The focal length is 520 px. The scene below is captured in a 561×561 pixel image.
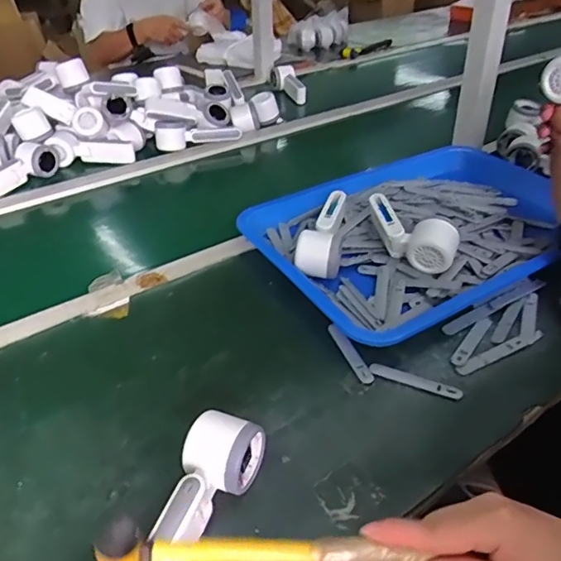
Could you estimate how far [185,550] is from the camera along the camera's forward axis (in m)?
0.31

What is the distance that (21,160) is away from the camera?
36.67 inches

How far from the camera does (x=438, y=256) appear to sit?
2.108 ft

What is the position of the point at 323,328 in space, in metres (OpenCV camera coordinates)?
(0.050, 0.057, 0.609)

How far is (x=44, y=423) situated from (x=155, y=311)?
0.18 metres

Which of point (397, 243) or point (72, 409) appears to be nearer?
point (72, 409)

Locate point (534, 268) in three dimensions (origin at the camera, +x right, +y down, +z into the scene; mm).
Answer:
(322, -15, 656)

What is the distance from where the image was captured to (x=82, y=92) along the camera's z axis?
1.05 m

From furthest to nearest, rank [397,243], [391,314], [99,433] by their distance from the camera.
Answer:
[397,243], [391,314], [99,433]

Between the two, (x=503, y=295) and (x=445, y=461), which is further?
(x=503, y=295)

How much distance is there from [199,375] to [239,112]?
73.0 cm

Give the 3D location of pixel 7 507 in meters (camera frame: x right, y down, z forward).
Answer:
(-0.236, 0.196, 0.446)

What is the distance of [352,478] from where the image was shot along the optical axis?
1.478ft

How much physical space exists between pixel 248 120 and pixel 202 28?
0.73 meters

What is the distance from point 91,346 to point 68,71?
696 millimetres

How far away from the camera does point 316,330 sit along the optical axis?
612 mm

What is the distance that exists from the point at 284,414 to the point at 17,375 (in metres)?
0.30

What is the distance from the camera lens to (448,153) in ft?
3.03

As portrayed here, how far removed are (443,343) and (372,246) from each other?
197 mm

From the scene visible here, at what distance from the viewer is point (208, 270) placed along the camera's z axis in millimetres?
705

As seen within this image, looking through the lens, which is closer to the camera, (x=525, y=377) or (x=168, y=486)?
(x=168, y=486)

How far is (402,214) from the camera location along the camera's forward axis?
777 millimetres

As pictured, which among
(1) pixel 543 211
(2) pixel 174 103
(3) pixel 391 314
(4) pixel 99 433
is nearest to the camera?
(4) pixel 99 433
